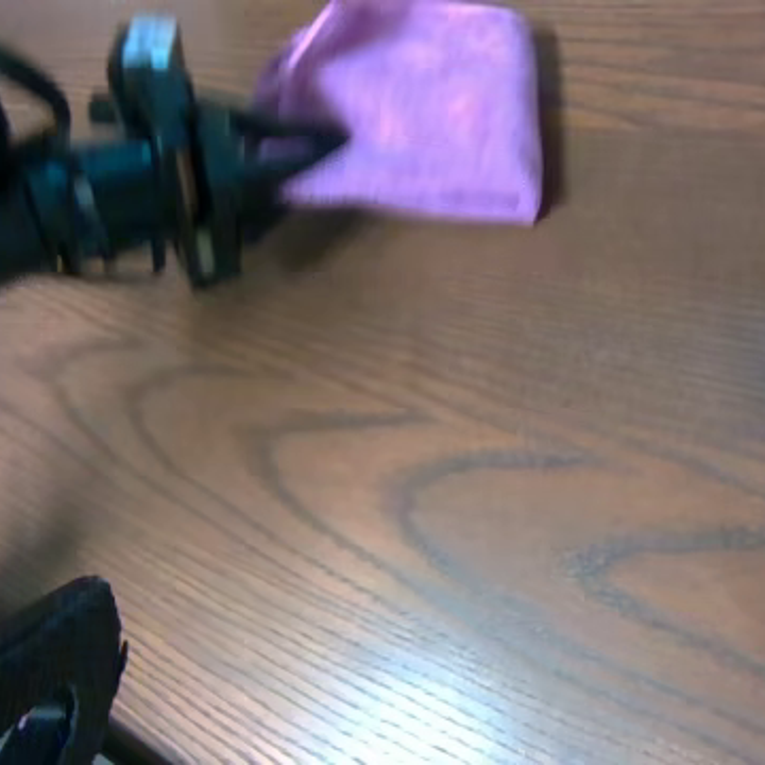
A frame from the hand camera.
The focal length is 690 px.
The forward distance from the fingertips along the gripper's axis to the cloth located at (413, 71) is 35.6 cm.
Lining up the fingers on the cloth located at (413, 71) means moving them 1.9 cm left and 6.9 cm up.
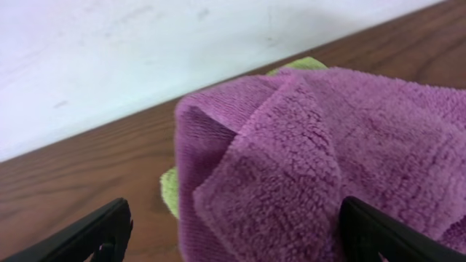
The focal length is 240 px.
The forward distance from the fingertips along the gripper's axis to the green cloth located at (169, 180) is 5.5 cm.
